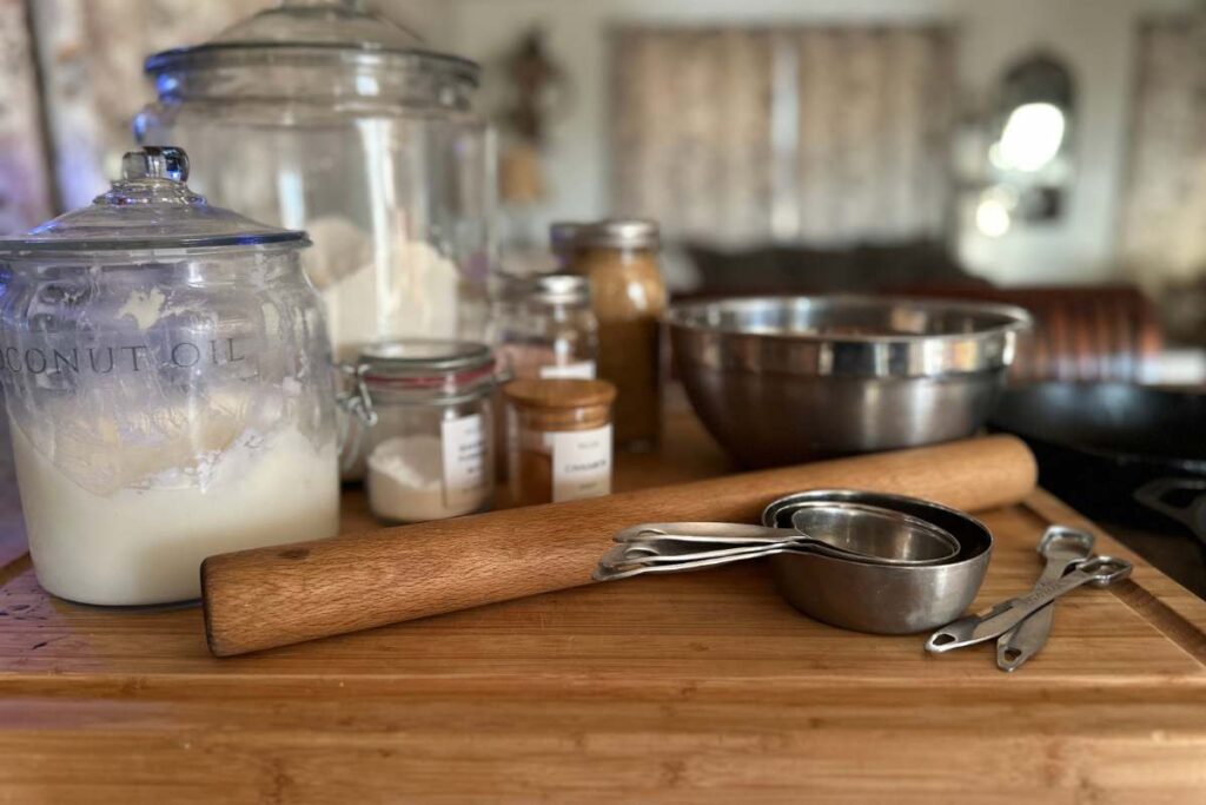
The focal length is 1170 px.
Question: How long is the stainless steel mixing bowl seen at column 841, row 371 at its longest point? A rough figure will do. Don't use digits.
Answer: twenty-two centimetres

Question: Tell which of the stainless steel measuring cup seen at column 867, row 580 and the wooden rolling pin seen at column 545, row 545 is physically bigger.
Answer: the wooden rolling pin

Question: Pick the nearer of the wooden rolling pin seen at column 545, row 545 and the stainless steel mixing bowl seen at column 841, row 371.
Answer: the wooden rolling pin

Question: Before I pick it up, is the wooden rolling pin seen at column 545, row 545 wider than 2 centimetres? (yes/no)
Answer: yes

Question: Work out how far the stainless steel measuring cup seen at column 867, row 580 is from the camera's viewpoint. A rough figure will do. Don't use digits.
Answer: fifty-seven centimetres

